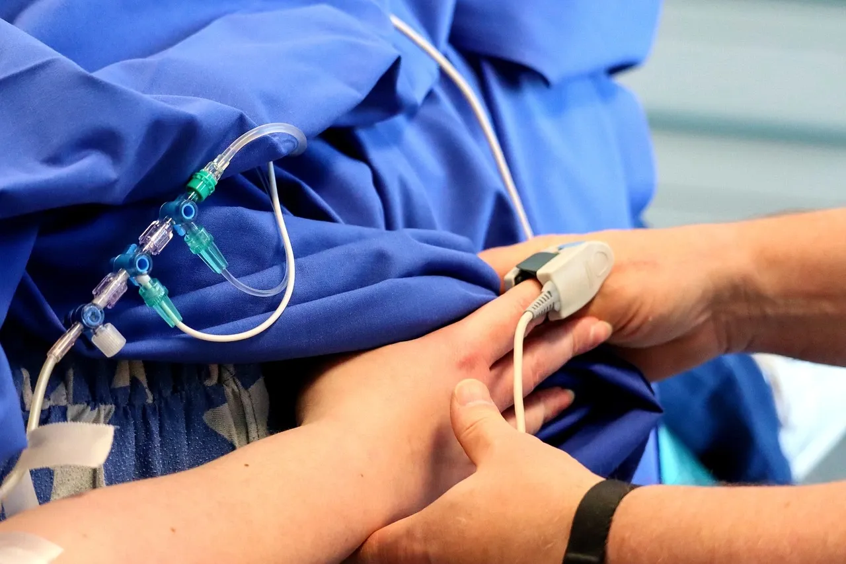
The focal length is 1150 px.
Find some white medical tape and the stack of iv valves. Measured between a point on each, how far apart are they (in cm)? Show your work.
White medical tape: pixel (68, 445), depth ≈ 56.3 cm
Stack of iv valves: pixel (156, 243), depth ≈ 58.4 cm
Difference in the image plane ≈ 10.7 cm
Depth difference = 58.4 − 56.3 = 2.1 cm
Total distance = √(difference in the image plane² + depth difference²) = √(10.7² + 2.1²) = 10.9 cm
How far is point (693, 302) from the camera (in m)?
0.77
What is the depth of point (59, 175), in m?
0.54
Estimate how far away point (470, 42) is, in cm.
85.4
